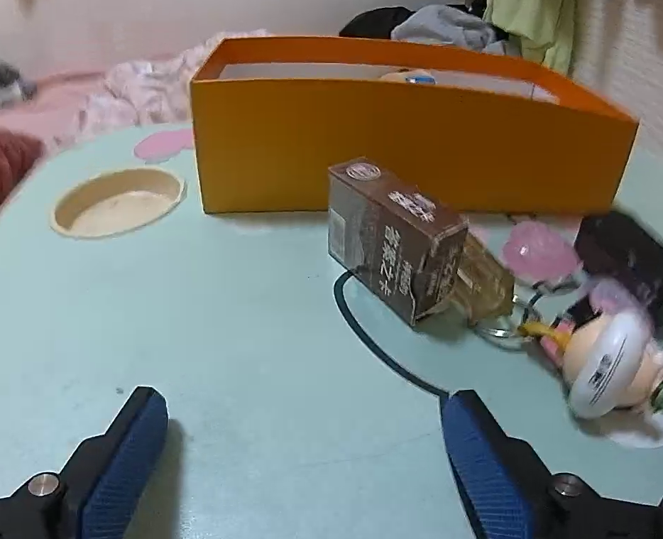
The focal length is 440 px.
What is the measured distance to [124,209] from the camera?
237 millimetres

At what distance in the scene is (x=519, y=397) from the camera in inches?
5.14

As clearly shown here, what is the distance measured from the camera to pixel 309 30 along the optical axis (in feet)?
4.442

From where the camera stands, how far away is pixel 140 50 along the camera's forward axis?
1264 mm

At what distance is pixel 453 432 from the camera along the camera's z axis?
4.27 inches

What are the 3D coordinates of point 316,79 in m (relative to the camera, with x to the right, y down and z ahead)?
(-0.005, -0.079, 0.171)

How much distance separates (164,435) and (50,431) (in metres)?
0.041

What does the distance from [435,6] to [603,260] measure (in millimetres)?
1314

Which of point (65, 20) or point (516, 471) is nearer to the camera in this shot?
point (516, 471)

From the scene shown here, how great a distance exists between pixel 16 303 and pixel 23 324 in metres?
0.016

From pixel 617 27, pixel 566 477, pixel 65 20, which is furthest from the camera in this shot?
pixel 65 20

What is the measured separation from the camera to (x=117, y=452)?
0.078 meters

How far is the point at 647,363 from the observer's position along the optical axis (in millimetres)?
108

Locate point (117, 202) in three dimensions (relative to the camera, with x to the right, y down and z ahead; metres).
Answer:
(-0.130, -0.042, 0.243)

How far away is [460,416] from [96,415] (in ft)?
0.348

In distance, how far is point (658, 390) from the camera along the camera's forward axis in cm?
10.7
